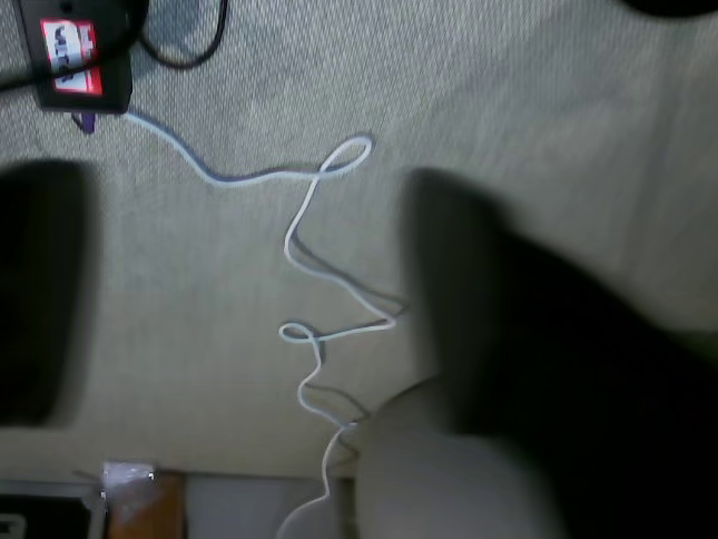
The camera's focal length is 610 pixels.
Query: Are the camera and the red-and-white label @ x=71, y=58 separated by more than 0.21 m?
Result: yep
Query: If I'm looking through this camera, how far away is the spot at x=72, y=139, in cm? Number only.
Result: 69
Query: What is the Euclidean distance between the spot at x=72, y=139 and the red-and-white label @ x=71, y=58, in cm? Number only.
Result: 19
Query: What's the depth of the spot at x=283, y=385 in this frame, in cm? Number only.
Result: 112
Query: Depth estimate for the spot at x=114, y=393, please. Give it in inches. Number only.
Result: 42
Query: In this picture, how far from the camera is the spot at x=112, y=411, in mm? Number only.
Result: 1110
